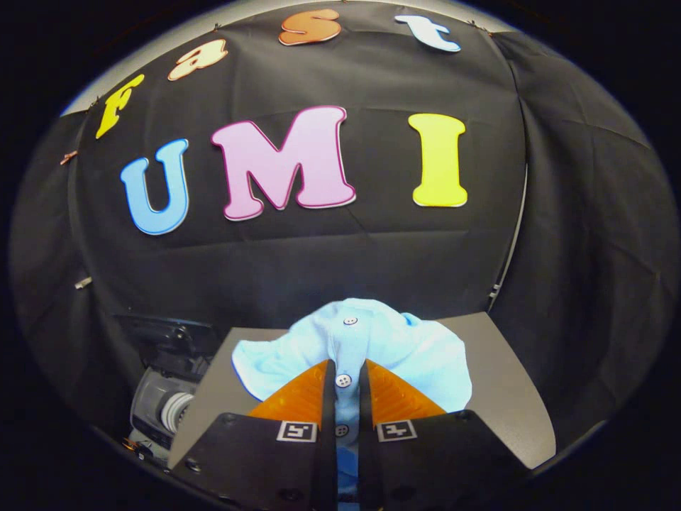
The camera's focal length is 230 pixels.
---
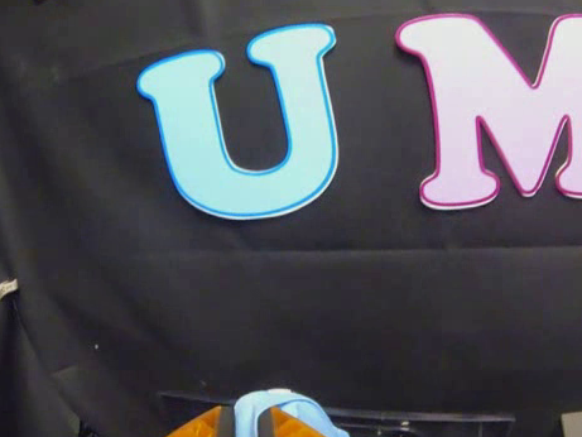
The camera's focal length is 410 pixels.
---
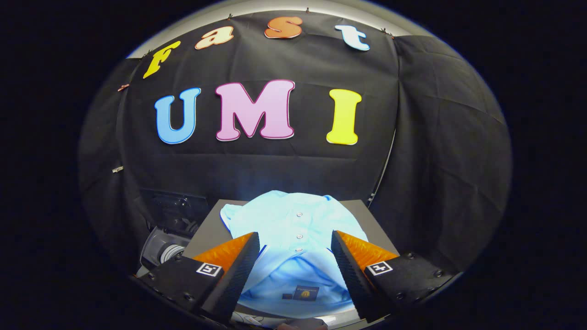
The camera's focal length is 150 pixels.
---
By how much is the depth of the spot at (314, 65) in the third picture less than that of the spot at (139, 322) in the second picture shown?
255 millimetres

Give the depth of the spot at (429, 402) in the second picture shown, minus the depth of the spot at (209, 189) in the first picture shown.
96 millimetres

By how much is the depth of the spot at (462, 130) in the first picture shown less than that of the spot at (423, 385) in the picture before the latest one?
150 millimetres

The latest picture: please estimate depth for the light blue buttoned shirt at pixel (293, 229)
204 millimetres

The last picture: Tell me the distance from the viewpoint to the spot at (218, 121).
586 millimetres

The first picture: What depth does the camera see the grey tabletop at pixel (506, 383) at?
161 millimetres

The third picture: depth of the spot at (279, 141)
659 millimetres

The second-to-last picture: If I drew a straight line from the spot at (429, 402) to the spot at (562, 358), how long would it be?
260 millimetres

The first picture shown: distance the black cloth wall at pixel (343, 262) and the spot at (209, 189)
453 millimetres

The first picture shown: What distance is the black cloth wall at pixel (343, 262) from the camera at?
645 millimetres

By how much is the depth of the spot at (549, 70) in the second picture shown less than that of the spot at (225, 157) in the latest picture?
159 millimetres

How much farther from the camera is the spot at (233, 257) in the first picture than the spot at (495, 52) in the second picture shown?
118 millimetres

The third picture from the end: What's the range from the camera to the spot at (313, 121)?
497 millimetres

